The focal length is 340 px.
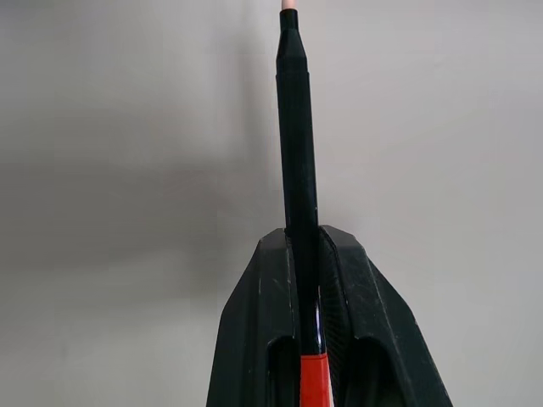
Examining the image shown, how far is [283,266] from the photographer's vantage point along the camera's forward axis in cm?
7.3

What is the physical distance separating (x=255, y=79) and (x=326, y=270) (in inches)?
3.17

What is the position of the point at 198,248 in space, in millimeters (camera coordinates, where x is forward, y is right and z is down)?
(115, -25, 14)

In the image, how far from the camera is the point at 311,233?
0.092 meters

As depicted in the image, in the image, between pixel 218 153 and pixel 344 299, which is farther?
pixel 218 153

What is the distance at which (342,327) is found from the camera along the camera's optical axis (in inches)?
2.48

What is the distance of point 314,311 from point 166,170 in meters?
0.068

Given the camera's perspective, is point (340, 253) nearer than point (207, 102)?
Yes

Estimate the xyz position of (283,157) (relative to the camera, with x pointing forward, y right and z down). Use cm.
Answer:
(9.3, 0.3, -1.4)

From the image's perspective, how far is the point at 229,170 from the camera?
12.1cm

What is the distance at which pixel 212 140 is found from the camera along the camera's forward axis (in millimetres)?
121

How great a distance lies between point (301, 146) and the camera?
9.1 cm

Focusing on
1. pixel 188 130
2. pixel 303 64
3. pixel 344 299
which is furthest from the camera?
pixel 188 130

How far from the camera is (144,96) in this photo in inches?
4.55

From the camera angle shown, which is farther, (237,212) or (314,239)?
(237,212)

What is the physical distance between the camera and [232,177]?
121 millimetres

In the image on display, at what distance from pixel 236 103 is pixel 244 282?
2.95 inches

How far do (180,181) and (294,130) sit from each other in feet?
0.158

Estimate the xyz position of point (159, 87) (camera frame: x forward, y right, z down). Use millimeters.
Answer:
(117, -40, -42)

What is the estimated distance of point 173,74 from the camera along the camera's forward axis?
11.8 centimetres

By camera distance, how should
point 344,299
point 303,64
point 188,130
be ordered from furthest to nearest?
point 188,130
point 303,64
point 344,299
